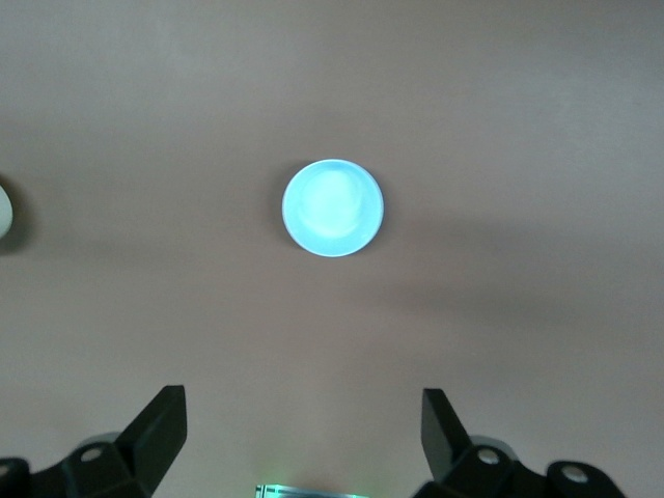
Operator: will need to grip the blue bowl located at [333, 197], how wide is it
I need it in cm. A rough figure will do.
Robot: 12 cm.
Operator: distance camera the blue bowl located at [333, 197]
I need it in cm. A rough figure will do.
Robot: 52 cm.
